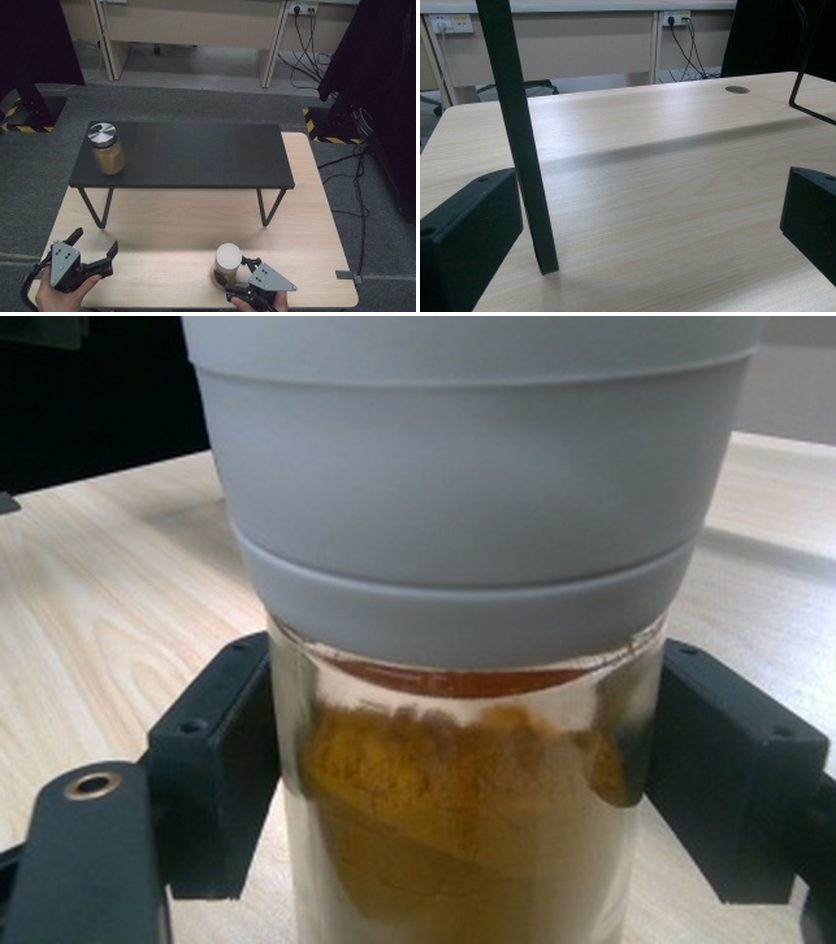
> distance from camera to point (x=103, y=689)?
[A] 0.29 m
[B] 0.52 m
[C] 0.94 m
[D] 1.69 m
[A]
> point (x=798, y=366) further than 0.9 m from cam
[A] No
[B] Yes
[B]
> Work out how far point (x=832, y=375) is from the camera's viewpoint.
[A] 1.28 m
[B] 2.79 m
[A]
